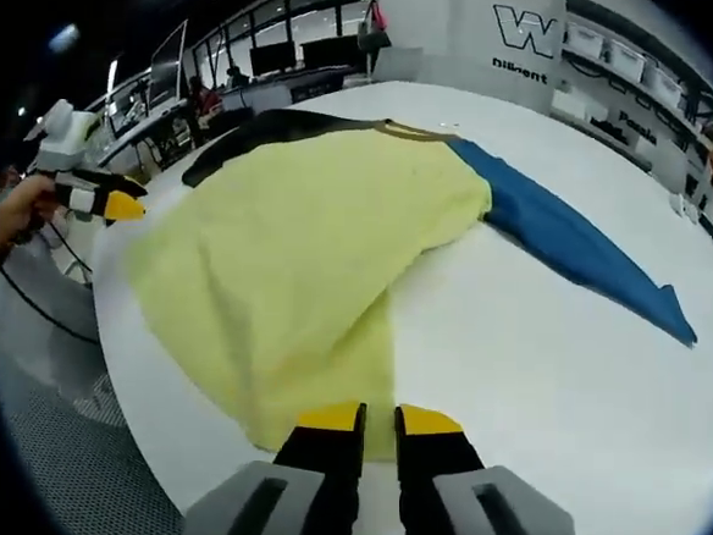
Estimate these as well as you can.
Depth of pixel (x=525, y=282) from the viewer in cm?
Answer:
16.0 centimeters.
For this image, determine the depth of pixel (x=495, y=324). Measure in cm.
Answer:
14.1 centimeters.
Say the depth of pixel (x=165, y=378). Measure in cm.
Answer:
13.0 centimeters.
